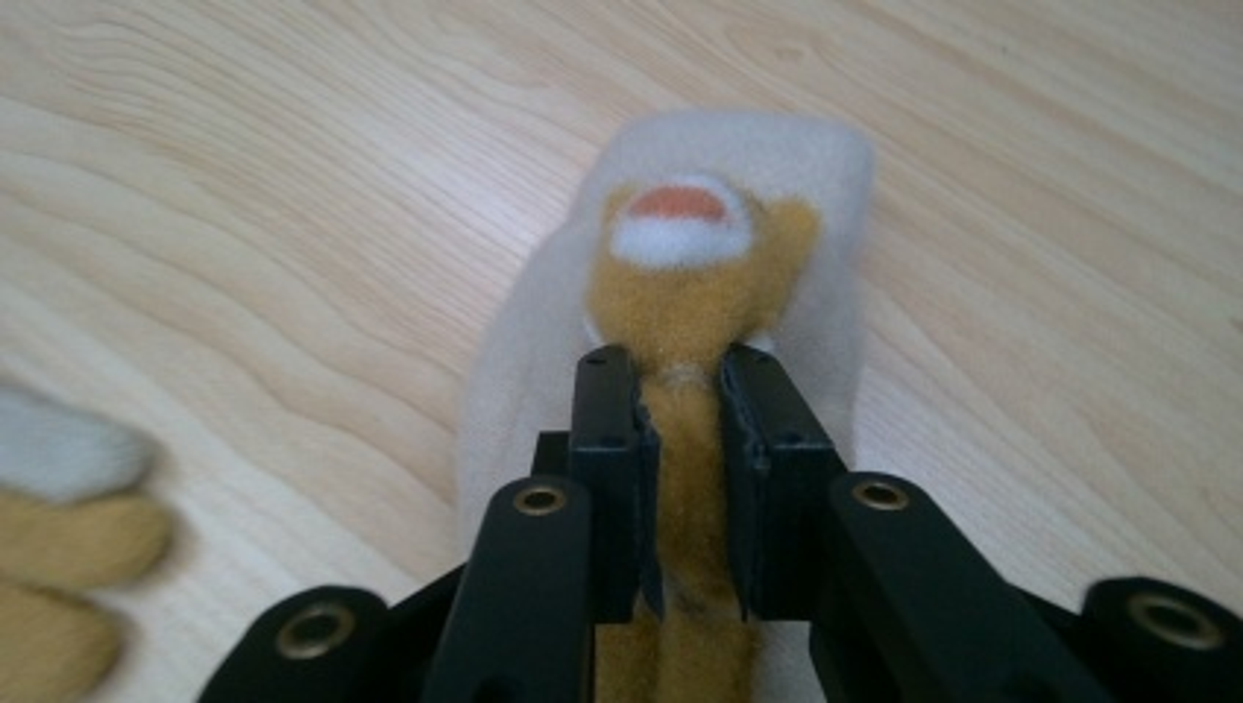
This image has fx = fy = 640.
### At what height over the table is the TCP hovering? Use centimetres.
The tips are 5.9 centimeters up.

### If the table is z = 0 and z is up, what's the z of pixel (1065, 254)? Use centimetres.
Its height is 0.0 centimeters.

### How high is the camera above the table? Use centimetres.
It's 16.6 centimeters up.

